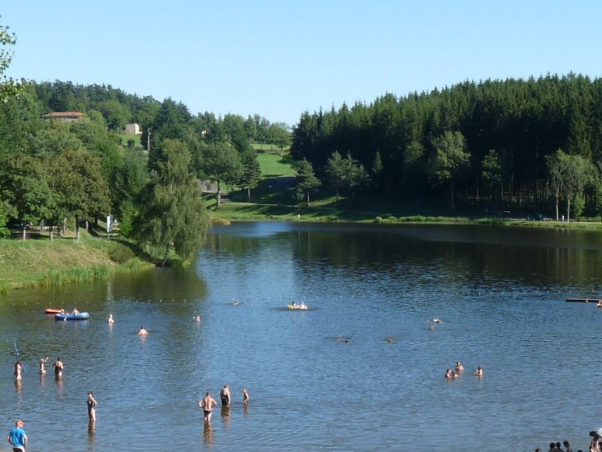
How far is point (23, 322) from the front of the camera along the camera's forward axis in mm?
59776

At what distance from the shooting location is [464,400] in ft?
131

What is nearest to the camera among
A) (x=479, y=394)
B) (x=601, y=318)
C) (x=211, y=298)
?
(x=479, y=394)

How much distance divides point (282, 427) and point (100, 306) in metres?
33.3

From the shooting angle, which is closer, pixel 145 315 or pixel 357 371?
pixel 357 371

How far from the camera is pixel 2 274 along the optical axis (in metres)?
76.0

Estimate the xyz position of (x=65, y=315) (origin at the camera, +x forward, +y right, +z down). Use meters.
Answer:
(61.01, -15.03, 5.70)

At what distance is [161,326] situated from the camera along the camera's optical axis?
194ft

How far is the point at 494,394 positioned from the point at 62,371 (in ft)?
68.2

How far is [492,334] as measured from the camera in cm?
5451

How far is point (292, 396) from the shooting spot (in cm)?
4160

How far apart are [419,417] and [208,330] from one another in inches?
896

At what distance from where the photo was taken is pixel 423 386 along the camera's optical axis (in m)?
42.6

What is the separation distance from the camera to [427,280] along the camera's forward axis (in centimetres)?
7743

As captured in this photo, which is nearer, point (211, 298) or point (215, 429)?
point (215, 429)

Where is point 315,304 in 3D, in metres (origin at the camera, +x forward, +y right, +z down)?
(67.50, 1.08, 5.72)

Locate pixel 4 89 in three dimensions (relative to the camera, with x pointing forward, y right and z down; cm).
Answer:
(1643, -512, -237)

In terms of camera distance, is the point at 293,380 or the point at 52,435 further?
the point at 293,380

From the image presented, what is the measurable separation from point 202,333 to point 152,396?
1521 centimetres

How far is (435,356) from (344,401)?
397 inches

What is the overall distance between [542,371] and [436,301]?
22.5m

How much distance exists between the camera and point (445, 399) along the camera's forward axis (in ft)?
132

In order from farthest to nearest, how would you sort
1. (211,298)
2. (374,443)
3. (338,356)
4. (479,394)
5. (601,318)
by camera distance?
(211,298) → (601,318) → (338,356) → (479,394) → (374,443)
